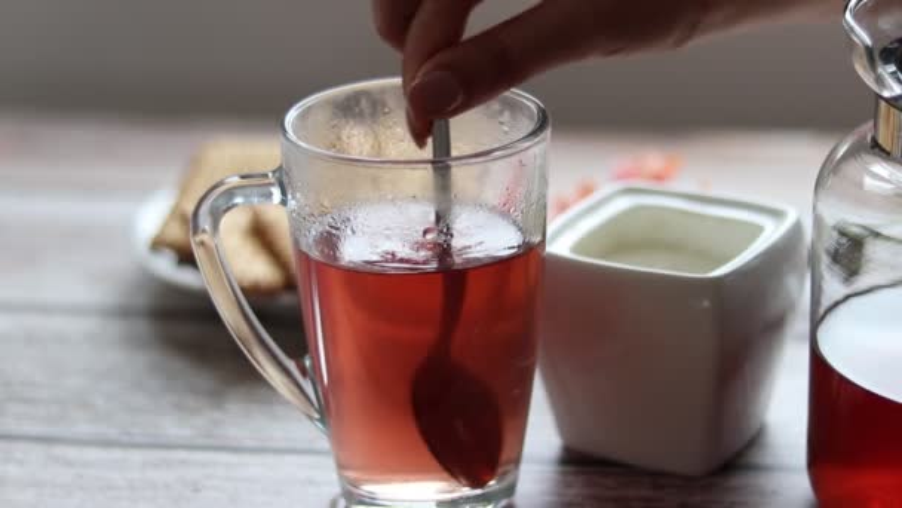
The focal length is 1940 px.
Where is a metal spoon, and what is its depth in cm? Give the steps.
Location: (447, 379)
Opposite edges: (435, 124), (468, 486)
Apparent span = √((468 − 435)² + (486 − 124)²) = 364 px
True span ≈ 11.6 cm
Depth = focal length × true span / apparent span = 1940 × 11.6 / 364 = 61.8 cm
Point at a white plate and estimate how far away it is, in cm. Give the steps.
Location: (171, 262)
Opposite edges: (134, 222), (295, 309)
Apparent span = √((295 − 134)² + (309 − 222)²) = 183 px
True span ≈ 7.6 cm
Depth = focal length × true span / apparent span = 1940 × 7.6 / 183 = 80.6 cm
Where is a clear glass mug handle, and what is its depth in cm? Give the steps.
Location: (233, 293)
Opposite edges: (218, 183), (322, 430)
Apparent span = √((322 − 218)² + (430 − 183)²) = 268 px
True span ≈ 8.9 cm
Depth = focal length × true span / apparent span = 1940 × 8.9 / 268 = 64.4 cm
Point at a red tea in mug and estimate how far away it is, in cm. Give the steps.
Location: (401, 330)
Opposite edges: (386, 493), (430, 205)
Apparent span = √((430 − 386)² + (493 − 205)²) = 291 px
True span ≈ 9.2 cm
Depth = focal length × true span / apparent span = 1940 × 9.2 / 291 = 61.3 cm
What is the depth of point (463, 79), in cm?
57.9
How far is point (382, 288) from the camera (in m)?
0.603
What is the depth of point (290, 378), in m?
0.658
